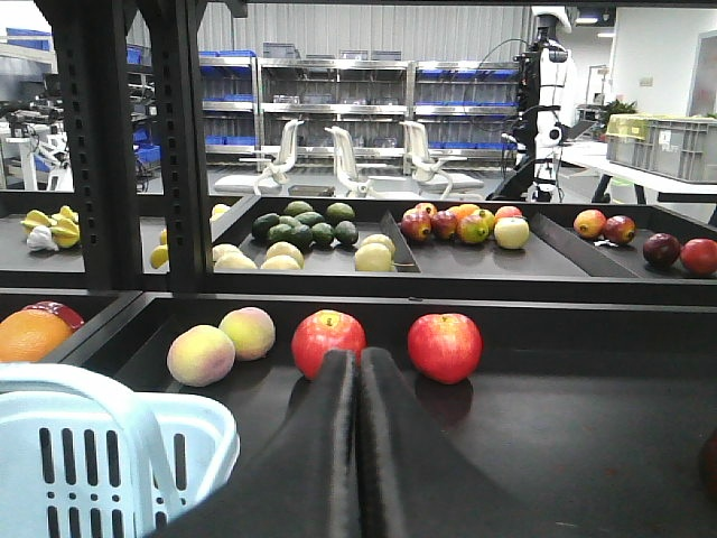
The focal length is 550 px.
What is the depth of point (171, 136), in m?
0.798
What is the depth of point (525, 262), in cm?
126.2
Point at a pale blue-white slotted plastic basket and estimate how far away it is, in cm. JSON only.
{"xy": [85, 442], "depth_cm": 40.3}
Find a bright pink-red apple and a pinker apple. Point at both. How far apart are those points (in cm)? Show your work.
Bright pink-red apple: pixel (325, 331), depth ≈ 69.9 cm
Pinker apple: pixel (444, 341), depth ≈ 70.2 cm
Offset in the image plane ≈ 15.1 cm
Depth offset = 70.2 − 69.9 = 0.3 cm
Total distance = √(offset in the image plane² + depth offset²) = √(15.1² + 0.3²) = 15.1 cm
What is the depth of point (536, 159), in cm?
227.5
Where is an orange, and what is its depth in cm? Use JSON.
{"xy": [30, 333], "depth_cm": 68.9}
